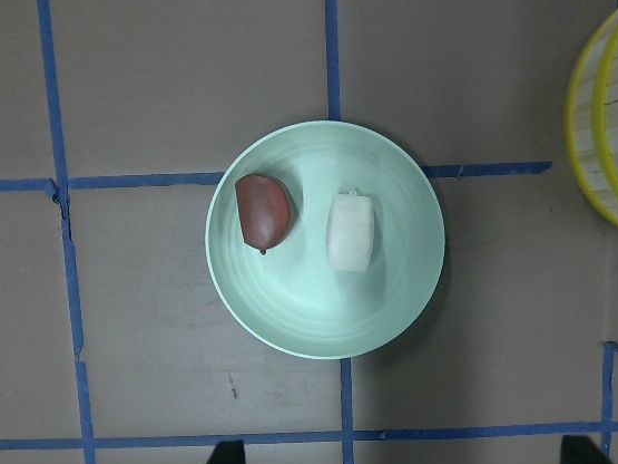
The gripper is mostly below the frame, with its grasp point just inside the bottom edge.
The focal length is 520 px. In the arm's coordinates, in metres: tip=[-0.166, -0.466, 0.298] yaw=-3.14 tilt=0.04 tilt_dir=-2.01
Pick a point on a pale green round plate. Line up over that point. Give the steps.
Pale green round plate: pixel (313, 310)
Where the gripper would land: (370, 304)
Error right in the picture ≈ -0.051 m
Error up in the picture ≈ -0.004 m
Picture right, in the arm's axes = (cos(yaw), sin(yaw)) = (cos(-3.14), sin(-3.14)) = (-1.000, -0.002)
Picture up, in the arm's axes = (-sin(yaw), cos(yaw)) = (0.002, -1.000)
Move = error right * picture right + error up * picture up = -0.051 * (-1.000, -0.002) + (-0.004) * (0.002, -1.000) = (0.051, 0.004) m
Goal = tip + move = (-0.166, -0.466) + (0.051, 0.004) = (-0.115, -0.462) m
Length of the move = sqrt(0.051^2 + 0.004^2) = 0.051 m
Already lined up (within 0.02 m)? 0.051 >= 0.02, so no
